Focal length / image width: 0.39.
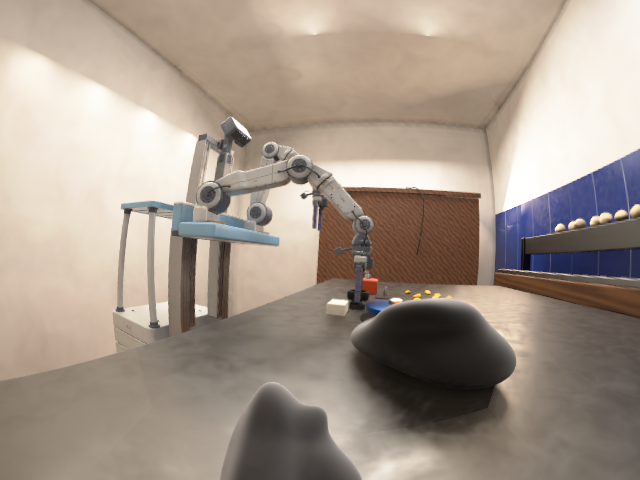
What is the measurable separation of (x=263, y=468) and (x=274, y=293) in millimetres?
3062

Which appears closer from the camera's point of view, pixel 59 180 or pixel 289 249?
pixel 59 180

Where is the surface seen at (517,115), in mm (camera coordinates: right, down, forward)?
(1941, -1223, 1674)

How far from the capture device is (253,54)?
173.9cm

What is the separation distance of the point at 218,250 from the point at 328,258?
4.351 ft

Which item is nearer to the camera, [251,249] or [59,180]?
[59,180]

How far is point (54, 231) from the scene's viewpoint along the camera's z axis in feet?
3.119

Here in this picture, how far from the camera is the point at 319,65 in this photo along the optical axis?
1909mm

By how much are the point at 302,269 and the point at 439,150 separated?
7.366ft

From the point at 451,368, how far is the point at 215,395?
0.935ft

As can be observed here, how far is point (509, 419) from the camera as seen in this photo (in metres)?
0.167

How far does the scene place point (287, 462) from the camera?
0.101 m

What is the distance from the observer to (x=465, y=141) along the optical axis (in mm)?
2592

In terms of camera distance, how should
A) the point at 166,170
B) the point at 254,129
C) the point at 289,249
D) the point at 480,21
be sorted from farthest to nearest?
the point at 254,129 > the point at 289,249 > the point at 166,170 > the point at 480,21

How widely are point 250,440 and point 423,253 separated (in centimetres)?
222.4

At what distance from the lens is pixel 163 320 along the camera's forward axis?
0.944m

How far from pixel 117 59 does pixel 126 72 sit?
0.508 feet

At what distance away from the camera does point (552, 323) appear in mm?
480

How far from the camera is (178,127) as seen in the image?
2025 mm

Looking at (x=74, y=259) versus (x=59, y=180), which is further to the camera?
(x=74, y=259)

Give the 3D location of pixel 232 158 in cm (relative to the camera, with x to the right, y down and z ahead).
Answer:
(-44.6, -41.6, 116.6)

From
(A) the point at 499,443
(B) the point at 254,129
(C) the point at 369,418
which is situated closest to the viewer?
(A) the point at 499,443

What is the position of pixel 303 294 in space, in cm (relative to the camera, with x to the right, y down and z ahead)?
(-7.1, 23.5, 105.2)
